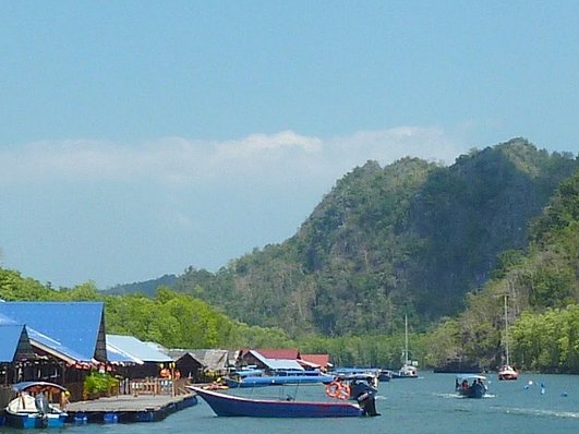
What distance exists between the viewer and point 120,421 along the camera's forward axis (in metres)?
65.5

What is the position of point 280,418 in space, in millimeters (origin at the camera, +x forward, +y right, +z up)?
(74068, -450, -10176)

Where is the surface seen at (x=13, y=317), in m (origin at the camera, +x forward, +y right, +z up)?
(71.27, -13.52, -4.94)

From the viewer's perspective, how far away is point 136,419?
66.4 metres

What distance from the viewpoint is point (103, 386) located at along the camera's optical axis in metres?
79.9

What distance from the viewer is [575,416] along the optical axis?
244 ft

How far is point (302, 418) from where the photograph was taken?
73964 mm

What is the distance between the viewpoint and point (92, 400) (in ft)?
247

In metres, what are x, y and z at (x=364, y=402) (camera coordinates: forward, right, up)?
(74.06, 3.80, -9.39)

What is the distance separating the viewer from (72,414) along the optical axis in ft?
208

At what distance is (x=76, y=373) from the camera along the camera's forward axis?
74672 mm

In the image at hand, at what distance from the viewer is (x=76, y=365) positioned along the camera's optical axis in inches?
2624
